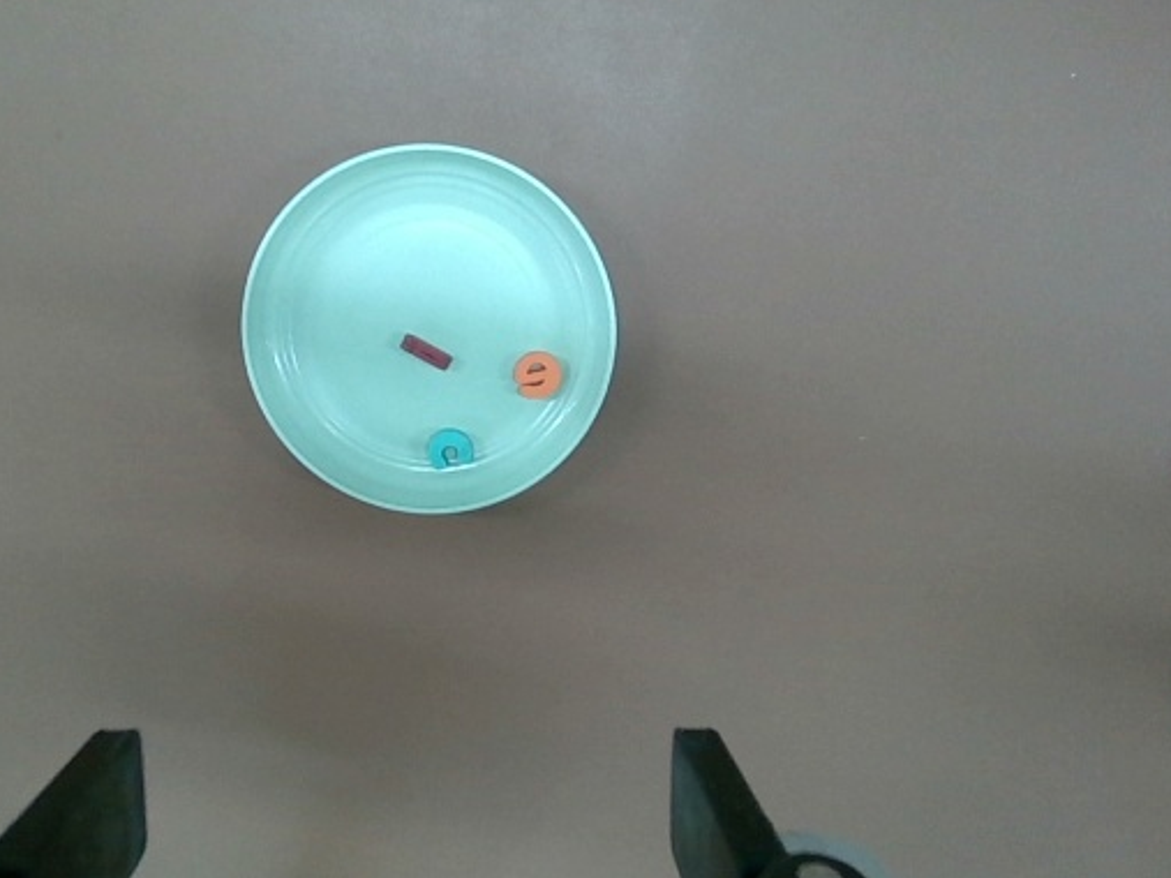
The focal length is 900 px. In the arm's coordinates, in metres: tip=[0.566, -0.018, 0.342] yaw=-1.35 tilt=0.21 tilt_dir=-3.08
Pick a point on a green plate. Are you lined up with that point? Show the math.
Green plate: pixel (437, 250)
Going straight down, the gripper lands at: (467, 339)
Gap right in the image ≈ -0.016 m
Gap up in the image ≈ 0.049 m
Image right, in the arm's axes = (cos(yaw), sin(yaw)) = (cos(-1.35), sin(-1.35)) = (0.219, -0.976)
Image up, in the arm's axes = (-sin(yaw), cos(yaw)) = (0.976, 0.219)
Move = gap right × image right + gap up × image up = -0.016 × (0.219, -0.976) + 0.049 × (0.976, 0.219) = (0.044, 0.026) m
New position = tip + move = (0.566, -0.018) + (0.044, 0.026) = (0.610, 0.008) m
Length of the move = √(0.044² + 0.026²) = 0.051 m
Lined up (within 0.02 m)? 0.051 ≥ 0.02, so no
